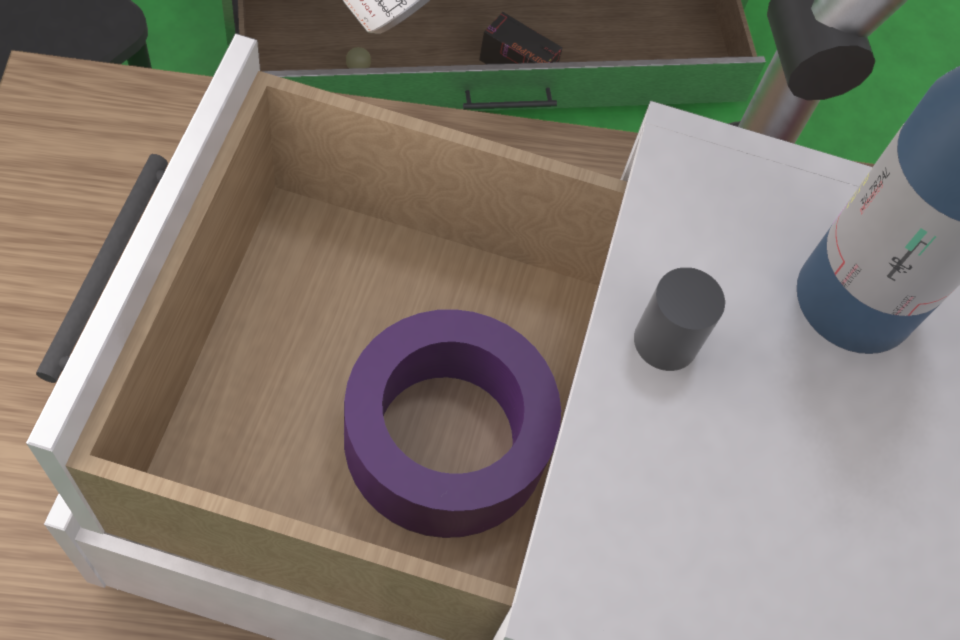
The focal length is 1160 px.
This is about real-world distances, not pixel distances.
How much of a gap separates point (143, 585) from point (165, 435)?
0.125 metres

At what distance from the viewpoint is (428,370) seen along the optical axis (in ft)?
2.179

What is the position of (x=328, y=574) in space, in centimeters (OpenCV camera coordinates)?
(-7.3, 12.3, 56.3)

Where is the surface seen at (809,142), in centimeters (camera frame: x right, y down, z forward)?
(57.7, -31.1, 203.6)

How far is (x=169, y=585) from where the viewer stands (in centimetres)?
69.0

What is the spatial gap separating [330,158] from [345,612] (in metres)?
0.260

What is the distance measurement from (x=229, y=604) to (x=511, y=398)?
0.693 feet

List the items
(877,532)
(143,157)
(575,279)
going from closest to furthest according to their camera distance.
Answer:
(877,532) < (575,279) < (143,157)

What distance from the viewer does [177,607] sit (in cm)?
74.2

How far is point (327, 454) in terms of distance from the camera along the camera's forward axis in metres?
0.648

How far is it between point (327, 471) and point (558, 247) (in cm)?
18.9

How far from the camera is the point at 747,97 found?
6.659ft

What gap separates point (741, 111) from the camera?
2.051 m

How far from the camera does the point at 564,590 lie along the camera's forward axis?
48.5cm

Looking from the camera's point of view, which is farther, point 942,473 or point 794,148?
point 794,148

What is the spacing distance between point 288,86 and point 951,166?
0.354m

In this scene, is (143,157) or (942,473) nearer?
(942,473)

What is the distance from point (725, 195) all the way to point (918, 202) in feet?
0.457

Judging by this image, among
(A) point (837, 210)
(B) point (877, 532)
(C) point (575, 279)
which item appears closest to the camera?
(B) point (877, 532)

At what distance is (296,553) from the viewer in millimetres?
546

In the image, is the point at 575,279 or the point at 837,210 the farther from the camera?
the point at 575,279

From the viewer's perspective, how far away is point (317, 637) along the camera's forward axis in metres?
0.700

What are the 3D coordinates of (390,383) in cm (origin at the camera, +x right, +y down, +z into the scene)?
(-4.9, 3.5, 63.5)
